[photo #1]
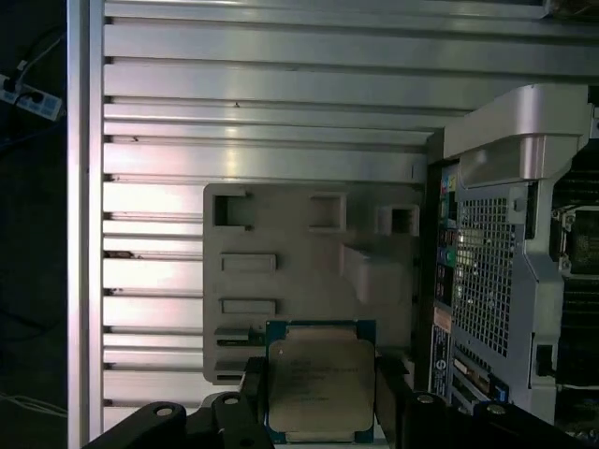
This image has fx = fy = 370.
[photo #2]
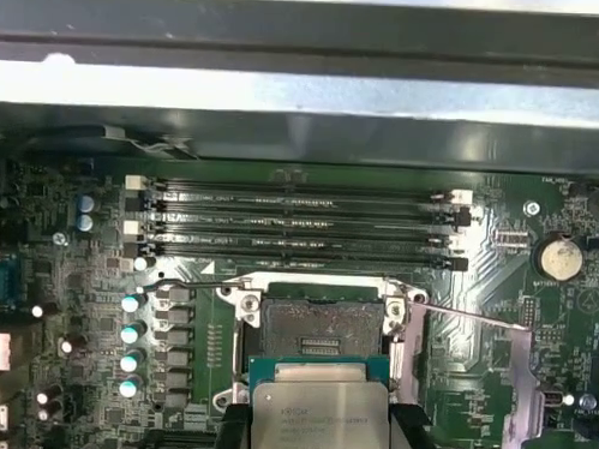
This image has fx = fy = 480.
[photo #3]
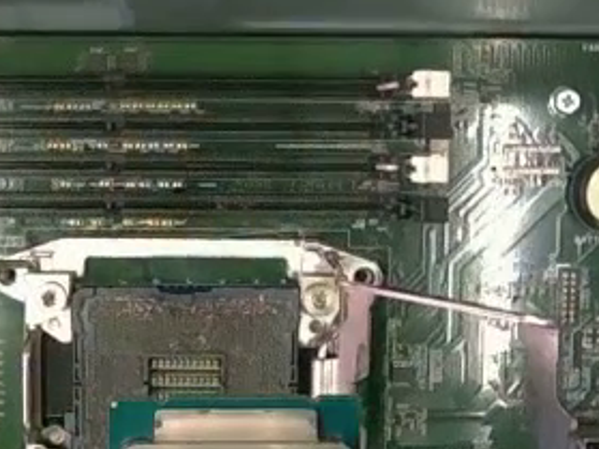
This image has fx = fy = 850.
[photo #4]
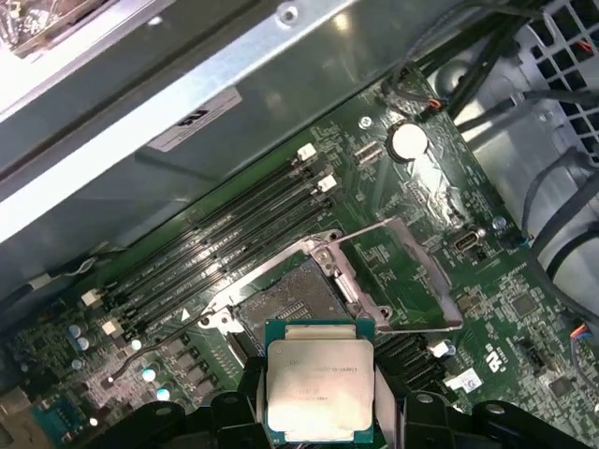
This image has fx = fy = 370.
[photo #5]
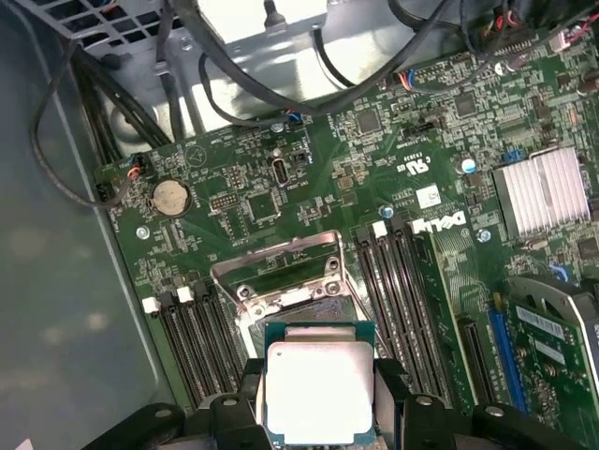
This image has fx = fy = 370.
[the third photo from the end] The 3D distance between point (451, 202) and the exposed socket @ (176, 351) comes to 8.3 centimeters.
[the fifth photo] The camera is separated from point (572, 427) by 18.4 centimeters.
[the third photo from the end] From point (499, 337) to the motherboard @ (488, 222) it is 3.1 centimeters.
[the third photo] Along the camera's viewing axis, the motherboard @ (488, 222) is 23.4 centimeters out.
